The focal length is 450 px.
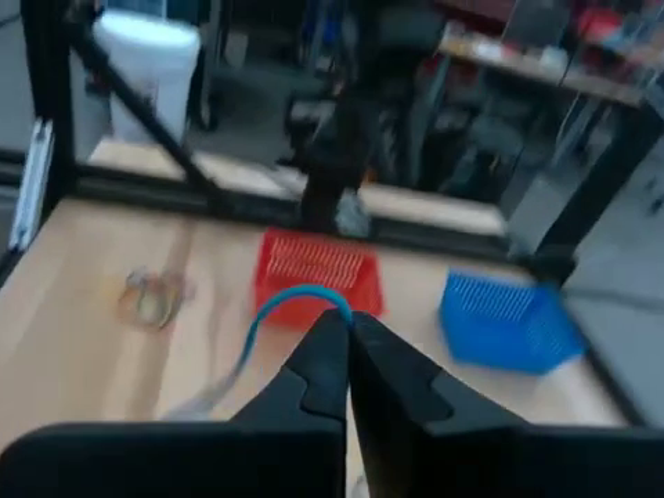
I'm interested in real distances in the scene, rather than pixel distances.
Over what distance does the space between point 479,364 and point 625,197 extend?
4126 millimetres

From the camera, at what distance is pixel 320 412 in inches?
2.36

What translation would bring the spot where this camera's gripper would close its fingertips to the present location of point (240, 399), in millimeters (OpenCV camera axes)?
(-94, 127, 321)

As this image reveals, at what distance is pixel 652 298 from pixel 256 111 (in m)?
2.642

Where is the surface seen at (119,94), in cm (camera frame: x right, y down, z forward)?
(-25.0, -18.1, 51.0)

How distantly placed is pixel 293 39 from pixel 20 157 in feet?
8.491

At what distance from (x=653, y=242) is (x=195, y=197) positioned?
143.24 inches

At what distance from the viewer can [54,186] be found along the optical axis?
1.856ft

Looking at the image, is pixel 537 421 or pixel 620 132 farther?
pixel 620 132

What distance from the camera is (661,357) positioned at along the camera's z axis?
2.206 m

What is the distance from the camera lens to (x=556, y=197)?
3369 millimetres

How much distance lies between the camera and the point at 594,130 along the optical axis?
4109mm

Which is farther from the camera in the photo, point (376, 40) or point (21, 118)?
point (21, 118)

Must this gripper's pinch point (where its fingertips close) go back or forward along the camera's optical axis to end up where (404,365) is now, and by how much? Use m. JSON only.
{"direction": "back", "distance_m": 0.033}

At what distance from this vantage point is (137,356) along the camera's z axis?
1.417ft

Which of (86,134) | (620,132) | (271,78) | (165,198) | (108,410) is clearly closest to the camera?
(108,410)

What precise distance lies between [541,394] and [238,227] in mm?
448

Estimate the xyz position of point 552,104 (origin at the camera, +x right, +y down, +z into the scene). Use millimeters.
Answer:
(1661, -1094, 3491)

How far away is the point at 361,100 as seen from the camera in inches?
16.23

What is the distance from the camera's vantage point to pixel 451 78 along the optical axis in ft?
10.758

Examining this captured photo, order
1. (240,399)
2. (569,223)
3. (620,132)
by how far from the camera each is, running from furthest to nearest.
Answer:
(569,223) → (620,132) → (240,399)

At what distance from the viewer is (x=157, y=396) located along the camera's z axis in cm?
40.5

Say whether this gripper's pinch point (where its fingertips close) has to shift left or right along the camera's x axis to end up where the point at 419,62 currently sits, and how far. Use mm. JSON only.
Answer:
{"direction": "right", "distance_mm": 75}

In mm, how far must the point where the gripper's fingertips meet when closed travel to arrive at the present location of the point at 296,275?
481

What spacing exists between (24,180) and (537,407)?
2.166ft

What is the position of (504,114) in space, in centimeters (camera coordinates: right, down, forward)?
(130.3, -102.8, 349.8)

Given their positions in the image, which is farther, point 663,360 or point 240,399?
point 663,360
